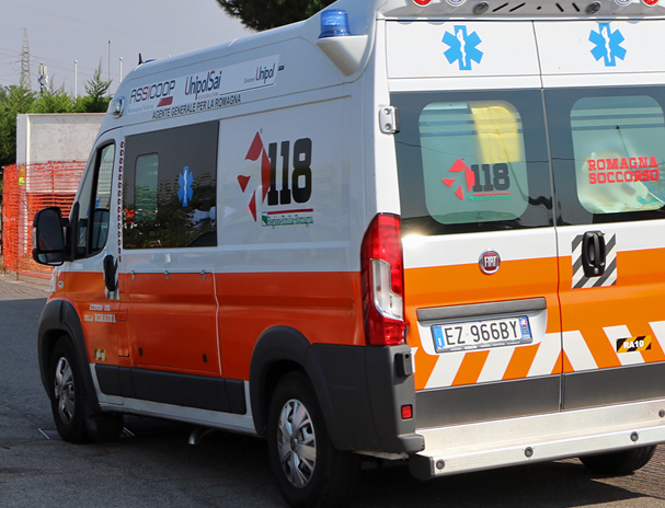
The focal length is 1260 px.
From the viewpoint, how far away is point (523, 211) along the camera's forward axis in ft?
21.1

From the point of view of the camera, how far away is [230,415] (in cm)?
746

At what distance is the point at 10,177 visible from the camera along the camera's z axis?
31590mm

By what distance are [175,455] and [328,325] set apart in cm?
278

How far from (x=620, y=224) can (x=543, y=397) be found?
39.7 inches

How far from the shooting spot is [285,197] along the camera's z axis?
686 centimetres

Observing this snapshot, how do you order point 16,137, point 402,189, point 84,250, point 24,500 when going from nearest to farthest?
point 402,189 < point 24,500 < point 84,250 < point 16,137

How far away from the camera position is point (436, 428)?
6.20 metres

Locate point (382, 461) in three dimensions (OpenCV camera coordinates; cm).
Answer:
(27, 109, 668)

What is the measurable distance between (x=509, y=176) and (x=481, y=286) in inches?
23.2

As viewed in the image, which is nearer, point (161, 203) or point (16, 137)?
point (161, 203)

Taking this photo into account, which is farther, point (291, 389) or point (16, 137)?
point (16, 137)

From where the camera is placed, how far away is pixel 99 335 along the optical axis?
894 cm

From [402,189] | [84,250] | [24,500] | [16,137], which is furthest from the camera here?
[16,137]

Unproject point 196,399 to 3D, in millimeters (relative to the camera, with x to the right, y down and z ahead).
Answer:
(-823, 881, 7786)

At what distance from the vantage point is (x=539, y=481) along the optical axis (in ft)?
24.6

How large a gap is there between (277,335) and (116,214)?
2353mm

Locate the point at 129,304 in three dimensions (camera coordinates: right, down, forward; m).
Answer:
(-1.34, 0.34, 8.49)

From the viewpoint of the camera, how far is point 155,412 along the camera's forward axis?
27.4ft

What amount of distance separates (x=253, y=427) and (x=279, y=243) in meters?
1.10

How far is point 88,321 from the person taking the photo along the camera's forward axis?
9088 millimetres

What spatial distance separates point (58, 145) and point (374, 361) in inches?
1149
